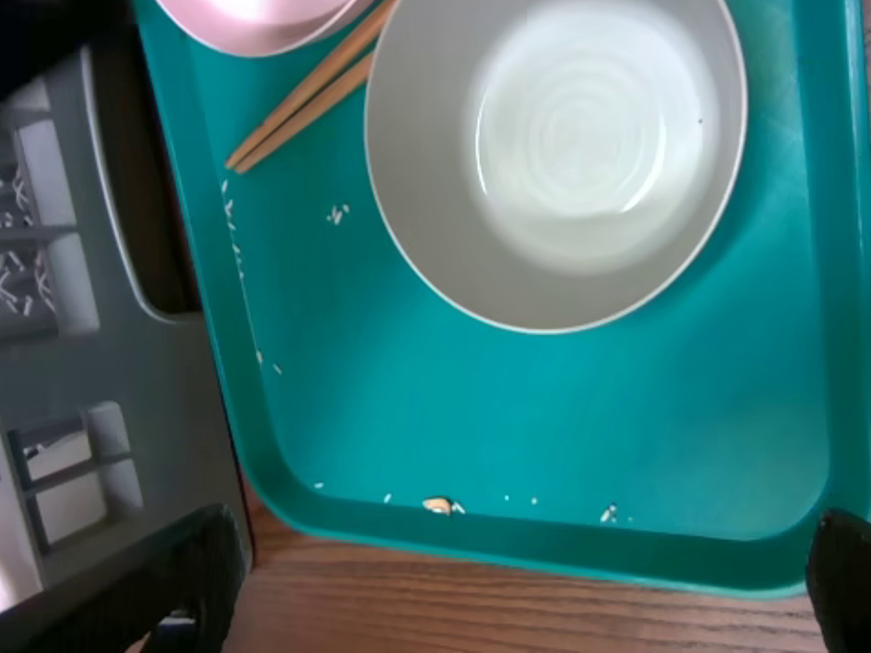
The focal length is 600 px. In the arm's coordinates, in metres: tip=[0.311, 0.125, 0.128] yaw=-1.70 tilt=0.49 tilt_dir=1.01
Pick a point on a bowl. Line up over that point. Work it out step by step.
Bowl: at (557, 110)
Spot straight below the gripper: (685, 344)
Error right in the picture: about -0.051 m
Error up in the picture: about 0.080 m
Picture right, in the arm's axes = (cos(yaw), sin(yaw)) = (cos(-1.70), sin(-1.70)) = (-0.129, -0.992)
Picture up, in the arm's axes = (-sin(yaw), cos(yaw)) = (0.992, -0.129)
Move = error right * picture right + error up * picture up = -0.051 * (-0.129, -0.992) + 0.080 * (0.992, -0.129) = (0.086, 0.040) m
Goal = tip + move = (0.311, 0.125) + (0.086, 0.040) = (0.397, 0.165) m
Distance to move = sqrt(0.086^2 + 0.040^2) = 0.095 m
Already lined up (within 0.02 m)? 0.095 >= 0.02, so no
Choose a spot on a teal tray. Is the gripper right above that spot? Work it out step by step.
Teal tray: at (692, 414)
Spot straight below the gripper: (685, 344)
Error right in the picture: about 0.004 m
Error up in the picture: about -0.026 m
Picture right, in the arm's axes = (cos(yaw), sin(yaw)) = (cos(-1.70), sin(-1.70)) = (-0.129, -0.992)
Picture up, in the arm's axes = (-sin(yaw), cos(yaw)) = (0.992, -0.129)
Move = error right * picture right + error up * picture up = 0.004 * (-0.129, -0.992) + (-0.026) * (0.992, -0.129) = (-0.026, -0.001) m
Goal = tip + move = (0.311, 0.125) + (-0.026, -0.001) = (0.285, 0.124) m
Distance to move = sqrt((-0.026)^2 + (-0.001)^2) = 0.026 m
Lined up (within 0.02 m)? 0.026 >= 0.02, so no
